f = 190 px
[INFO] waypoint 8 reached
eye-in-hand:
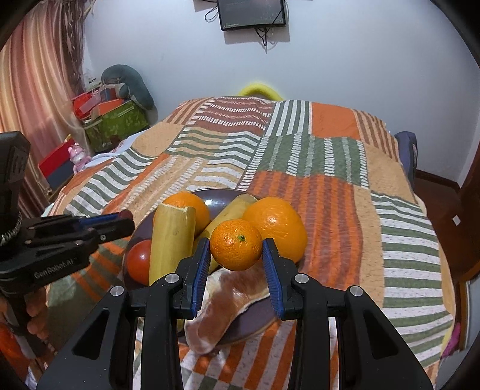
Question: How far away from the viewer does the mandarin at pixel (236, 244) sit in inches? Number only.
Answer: 4.2

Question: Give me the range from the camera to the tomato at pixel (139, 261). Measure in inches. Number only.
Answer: 5.8

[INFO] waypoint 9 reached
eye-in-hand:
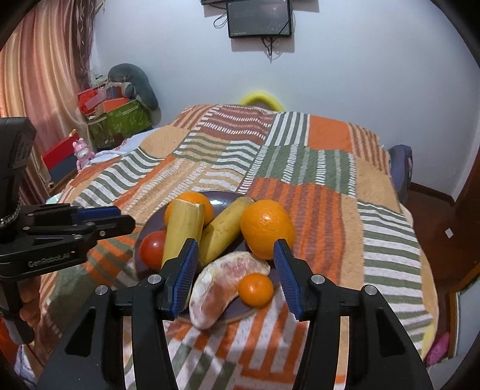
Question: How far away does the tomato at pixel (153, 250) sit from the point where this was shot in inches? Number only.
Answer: 7.0

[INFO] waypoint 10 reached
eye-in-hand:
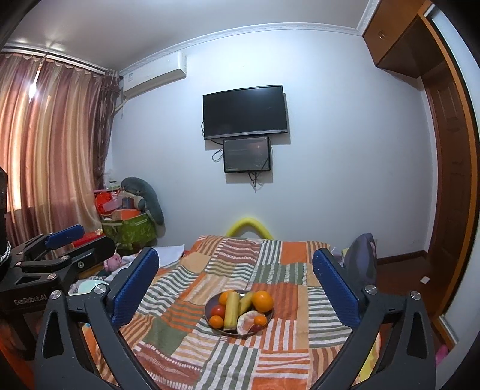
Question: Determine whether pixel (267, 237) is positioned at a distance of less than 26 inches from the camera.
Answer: No.

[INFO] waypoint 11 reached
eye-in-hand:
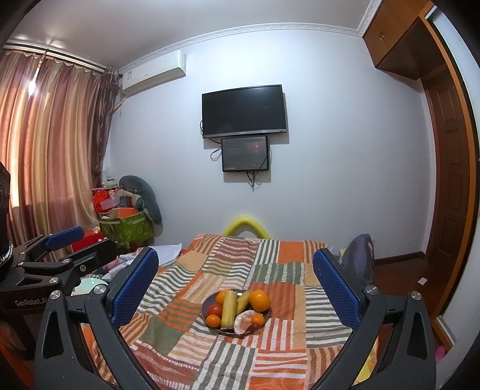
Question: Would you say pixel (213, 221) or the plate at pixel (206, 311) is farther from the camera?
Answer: pixel (213, 221)

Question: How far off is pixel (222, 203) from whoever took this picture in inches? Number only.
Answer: 65.9

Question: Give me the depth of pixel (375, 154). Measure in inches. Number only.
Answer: 50.4

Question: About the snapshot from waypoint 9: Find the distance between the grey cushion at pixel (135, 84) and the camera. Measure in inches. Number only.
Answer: 44.9

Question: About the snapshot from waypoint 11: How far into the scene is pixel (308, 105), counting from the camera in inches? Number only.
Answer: 53.8

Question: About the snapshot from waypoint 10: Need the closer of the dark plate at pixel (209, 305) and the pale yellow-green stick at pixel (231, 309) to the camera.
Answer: pale yellow-green stick

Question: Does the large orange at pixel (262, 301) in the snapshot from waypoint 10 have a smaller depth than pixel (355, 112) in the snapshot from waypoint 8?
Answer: No.

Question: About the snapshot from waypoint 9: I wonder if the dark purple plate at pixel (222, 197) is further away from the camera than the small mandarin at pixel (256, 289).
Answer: Yes.

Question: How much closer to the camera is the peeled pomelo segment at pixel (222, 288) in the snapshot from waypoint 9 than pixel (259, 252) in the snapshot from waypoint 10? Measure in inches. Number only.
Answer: 25.9

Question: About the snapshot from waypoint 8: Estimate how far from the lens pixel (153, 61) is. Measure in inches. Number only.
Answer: 41.5

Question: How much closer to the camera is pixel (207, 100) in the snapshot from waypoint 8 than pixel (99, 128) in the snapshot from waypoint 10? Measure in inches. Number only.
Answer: 44.3

